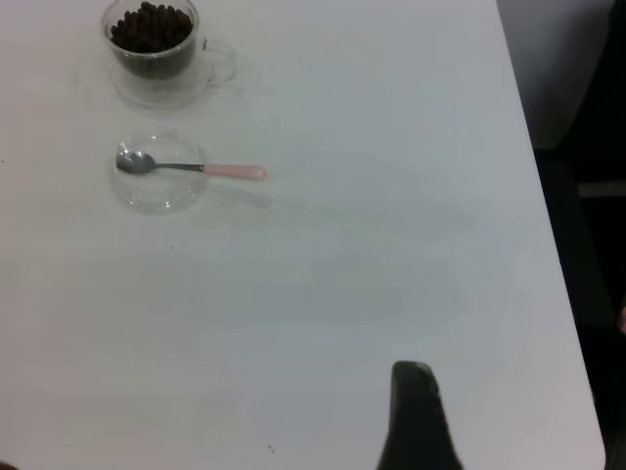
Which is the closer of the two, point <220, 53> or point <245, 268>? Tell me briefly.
Looks like point <245, 268>.
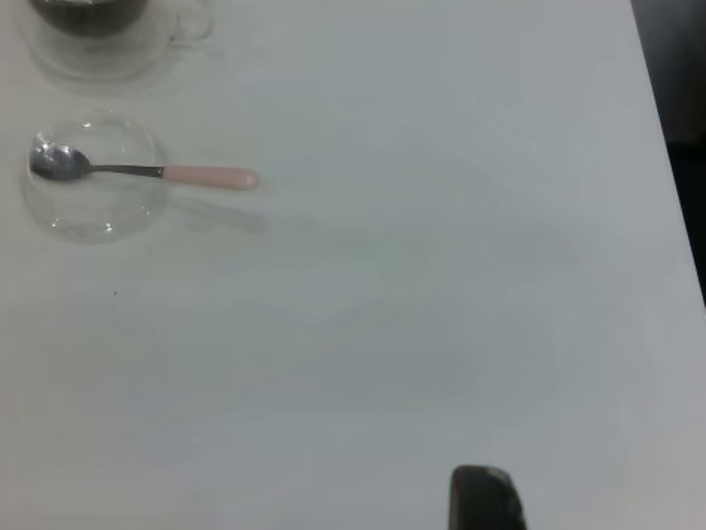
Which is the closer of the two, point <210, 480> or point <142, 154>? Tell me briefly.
Looks like point <210, 480>.
